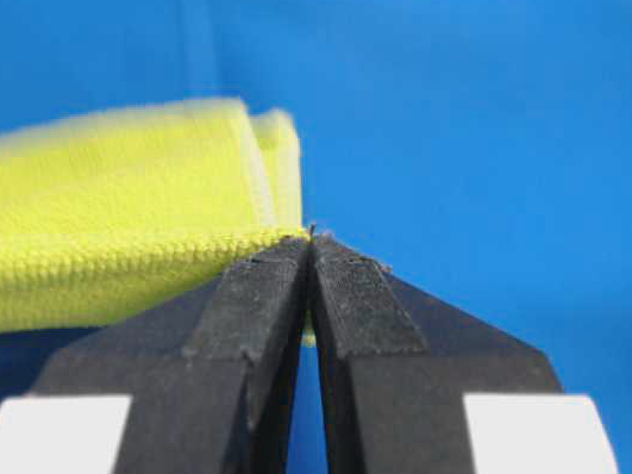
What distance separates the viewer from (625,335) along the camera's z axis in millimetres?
227

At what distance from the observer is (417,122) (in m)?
0.257

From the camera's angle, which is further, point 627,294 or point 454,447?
point 627,294

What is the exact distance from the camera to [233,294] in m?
0.106

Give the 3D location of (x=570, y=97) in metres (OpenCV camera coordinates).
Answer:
(0.089, -0.049, 0.265)

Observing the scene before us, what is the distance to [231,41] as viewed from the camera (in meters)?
0.270

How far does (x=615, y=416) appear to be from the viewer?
0.710 ft

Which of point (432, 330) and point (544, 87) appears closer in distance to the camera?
point (432, 330)

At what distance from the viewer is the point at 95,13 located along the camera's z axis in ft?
0.897

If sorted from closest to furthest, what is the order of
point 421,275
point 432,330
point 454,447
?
point 454,447
point 432,330
point 421,275

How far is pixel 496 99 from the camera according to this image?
263mm

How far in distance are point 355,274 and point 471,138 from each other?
0.148m

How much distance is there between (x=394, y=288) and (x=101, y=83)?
182 mm

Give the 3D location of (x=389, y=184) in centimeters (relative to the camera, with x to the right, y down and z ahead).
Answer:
(2.4, -1.7, 24.6)

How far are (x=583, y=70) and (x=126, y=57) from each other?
0.162 meters

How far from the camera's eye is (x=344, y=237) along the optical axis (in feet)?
0.776

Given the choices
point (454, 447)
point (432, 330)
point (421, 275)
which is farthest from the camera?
point (421, 275)

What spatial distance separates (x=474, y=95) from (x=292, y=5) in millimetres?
75

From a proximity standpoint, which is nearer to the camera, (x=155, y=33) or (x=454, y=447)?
(x=454, y=447)

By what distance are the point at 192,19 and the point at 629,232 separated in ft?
0.548

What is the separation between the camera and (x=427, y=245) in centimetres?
23.7

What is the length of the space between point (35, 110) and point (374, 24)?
123mm

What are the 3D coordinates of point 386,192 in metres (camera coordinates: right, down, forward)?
(0.023, -0.014, 0.245)
